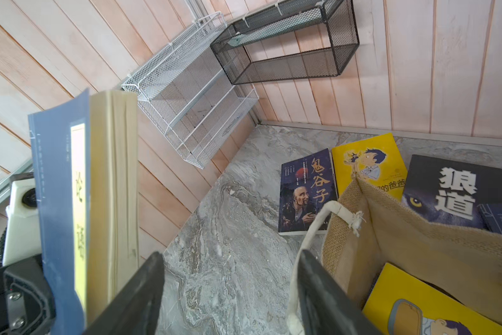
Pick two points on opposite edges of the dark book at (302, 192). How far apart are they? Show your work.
Actual size ≈ 14.9 cm
Edges: (280, 192), (336, 192)
Size in the image = 336 − 280 = 56 px
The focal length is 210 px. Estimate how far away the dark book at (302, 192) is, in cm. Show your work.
Distance from the camera = focal length × actual size / size in the image = 210 × 14.9 / 56 = 55.9 cm
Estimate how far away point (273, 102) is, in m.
0.84
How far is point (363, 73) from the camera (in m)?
0.55
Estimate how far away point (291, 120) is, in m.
0.84
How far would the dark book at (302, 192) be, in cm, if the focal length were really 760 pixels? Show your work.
Distance from the camera = focal length × actual size / size in the image = 760 × 14.9 / 56 = 202.2 cm
